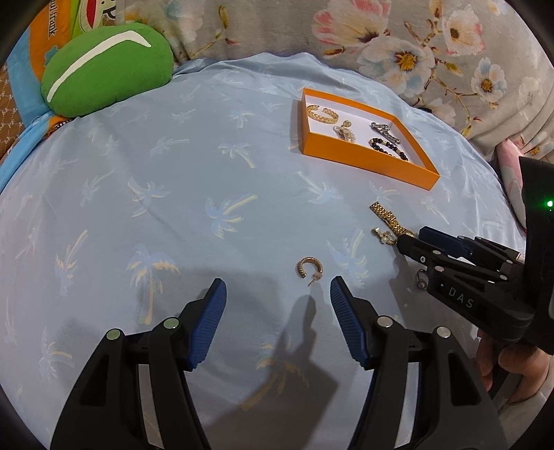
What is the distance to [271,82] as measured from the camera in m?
0.388

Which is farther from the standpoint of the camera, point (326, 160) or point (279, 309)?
point (326, 160)

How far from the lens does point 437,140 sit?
0.384m

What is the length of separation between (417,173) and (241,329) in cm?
28.1

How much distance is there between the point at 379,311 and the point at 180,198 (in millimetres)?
185

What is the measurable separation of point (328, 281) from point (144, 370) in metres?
0.140

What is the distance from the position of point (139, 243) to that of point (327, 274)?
14.3 cm

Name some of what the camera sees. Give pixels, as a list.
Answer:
- gold hoop earring [308, 270]

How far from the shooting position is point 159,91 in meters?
0.315

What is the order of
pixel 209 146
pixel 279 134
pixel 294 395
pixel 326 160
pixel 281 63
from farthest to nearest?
pixel 281 63 → pixel 279 134 → pixel 326 160 → pixel 209 146 → pixel 294 395

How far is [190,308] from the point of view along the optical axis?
0.281ft

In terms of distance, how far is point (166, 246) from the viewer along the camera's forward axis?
0.141 metres

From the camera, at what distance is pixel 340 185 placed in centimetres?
22.0

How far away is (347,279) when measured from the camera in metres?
0.150

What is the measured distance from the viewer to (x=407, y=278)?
6.24 inches

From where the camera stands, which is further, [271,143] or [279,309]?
[271,143]

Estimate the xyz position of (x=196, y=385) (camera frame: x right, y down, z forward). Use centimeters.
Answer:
(-4.6, 9.2, 9.0)

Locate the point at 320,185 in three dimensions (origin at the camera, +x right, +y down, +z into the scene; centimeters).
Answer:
(4.5, -4.1, 21.3)
